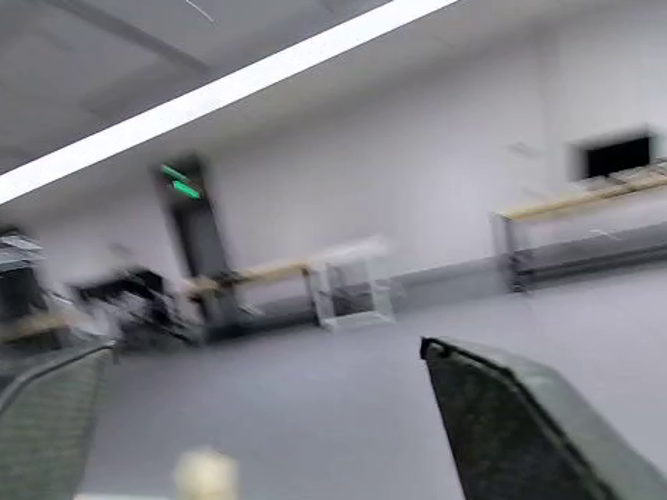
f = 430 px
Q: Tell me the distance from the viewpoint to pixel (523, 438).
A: 65 mm.
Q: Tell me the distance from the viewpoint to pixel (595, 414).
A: 65 mm.
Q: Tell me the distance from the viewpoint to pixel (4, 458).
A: 54 mm.
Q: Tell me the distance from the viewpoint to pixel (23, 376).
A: 62 mm.
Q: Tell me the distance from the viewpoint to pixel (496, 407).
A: 72 mm.
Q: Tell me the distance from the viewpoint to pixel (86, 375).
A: 78 mm.
